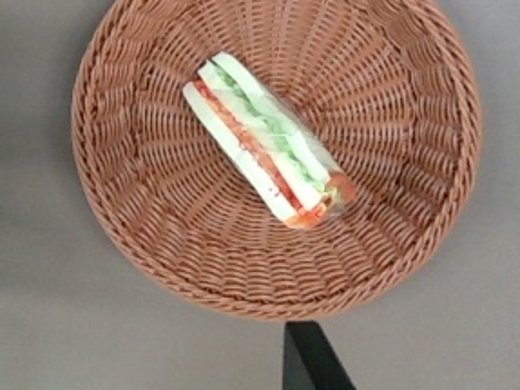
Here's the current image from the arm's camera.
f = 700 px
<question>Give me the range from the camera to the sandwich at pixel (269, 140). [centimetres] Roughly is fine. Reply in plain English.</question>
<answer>The camera is separated from the sandwich at pixel (269, 140) by 47 cm.</answer>
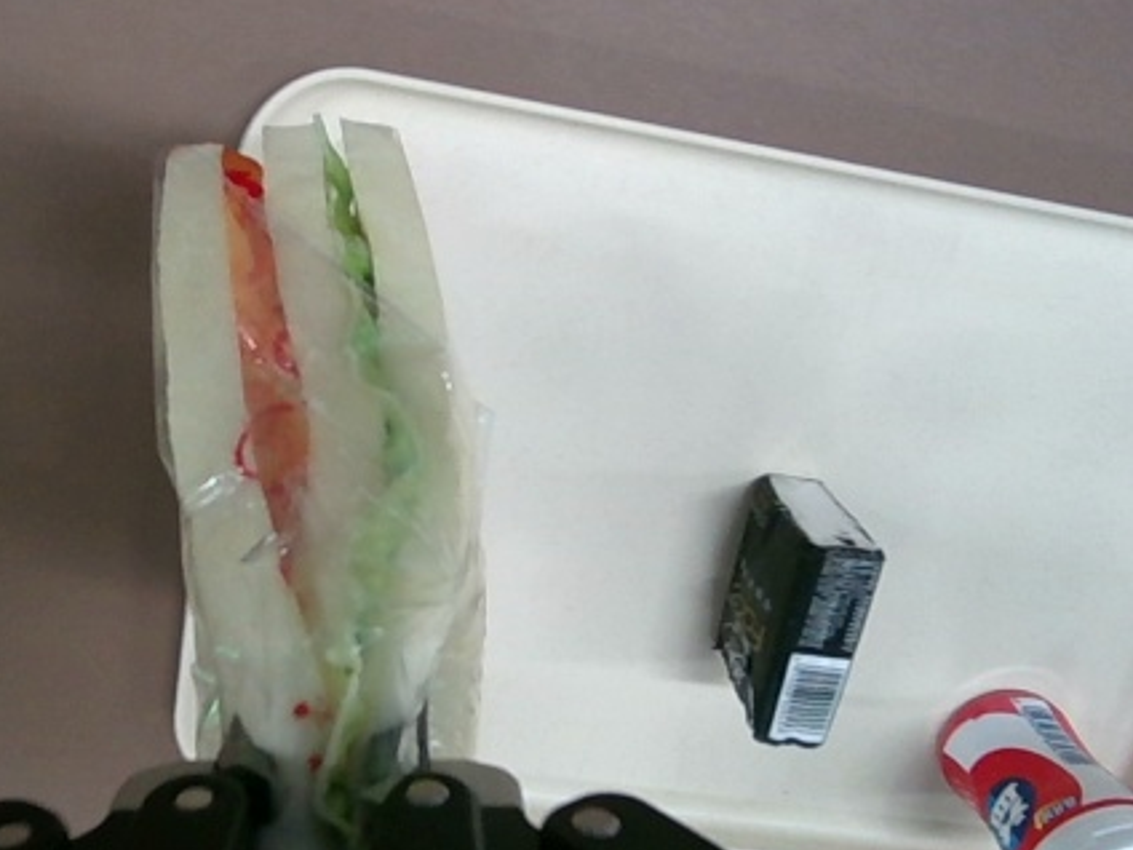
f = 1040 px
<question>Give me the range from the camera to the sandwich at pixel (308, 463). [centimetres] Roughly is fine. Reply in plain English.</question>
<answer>The camera is separated from the sandwich at pixel (308, 463) by 14 cm.</answer>
